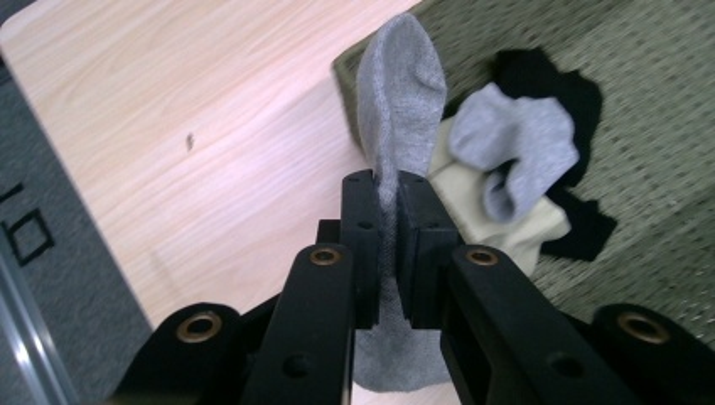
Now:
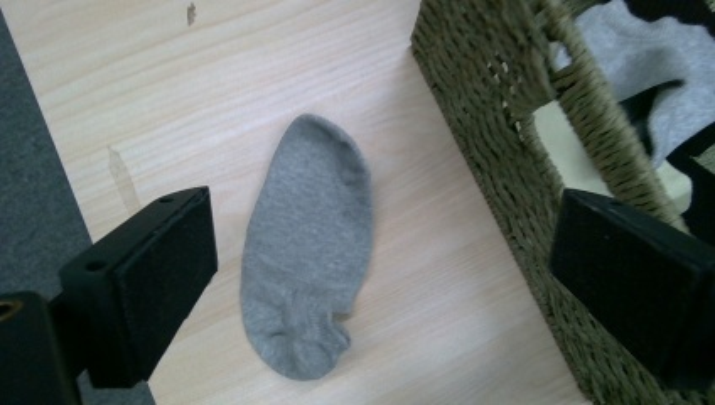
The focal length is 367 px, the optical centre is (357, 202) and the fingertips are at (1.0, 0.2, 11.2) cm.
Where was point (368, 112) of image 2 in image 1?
[328, 191]
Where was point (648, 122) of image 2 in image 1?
[506, 187]
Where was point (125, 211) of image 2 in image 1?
[167, 293]
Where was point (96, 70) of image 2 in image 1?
[132, 195]
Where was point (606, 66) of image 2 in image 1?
[483, 140]
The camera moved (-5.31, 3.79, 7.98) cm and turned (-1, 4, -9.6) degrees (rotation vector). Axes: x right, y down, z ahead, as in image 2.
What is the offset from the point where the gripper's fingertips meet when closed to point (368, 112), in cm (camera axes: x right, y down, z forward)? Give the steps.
Same point in image 1: (328, 191)
Lens distortion: small
Without the rotation = (328, 191) rotated by (1, -4, 9.6) degrees = (305, 178)
Shift in y = 178 − 112 = 66 px
Pixels from centre = 178 − 202 = -24 px
Depth = (focal length × move down − pixels from centre × move ahead) / shift = (367 × 3.79 − (-24) × 7.98) / 66 = (1390.93 − (-191.52)) / 66 = 1582.45 / 66 = 24.0 cm
Right of the camera = (x − centre x) × depth / focal length = (368 − 357) × 24.0 / 367 = 0.7 cm
Down from the camera = (y − centre y) × depth / focal length = (112 − 202) × 24.0 / 367 = -5.9 cm
From the fingertips = (right, down, depth) − fingertips = (0.7, -5.9, 24.0) − (1.0, 0.2, 11.2) = (-0.3, -6.1, 12.8) cm
Between the fingers? no
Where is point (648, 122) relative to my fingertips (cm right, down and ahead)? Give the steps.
Same point in image 1: (506, 187)
Lens distortion: small
Without the rotation = (506, 187) rotated by (1, -4, 9.6) degrees = (478, 203)
Shift in x = 478 − 648 = -170 px
Pixels from centre = 478 − 357 = 121 px
Depth = (focal length × move right − pixels from centre × move ahead) / shift = (367 × (-5.31) − 121 × 7.98) / (-170) = (-1948.77 − 965.58) / (-170) = -2914.35 / (-170) = 17.1 cm
Right of the camera ≈ 13.7 cm
Down from the camera ≈ -3.8 cm
From the fingertips = (right, down, depth) − fingertips = (13.7, -3.8, 17.1) − (1.0, 0.2, 11.2) = (12.7, -4.0, 5.9) cm
Between the fingers? no
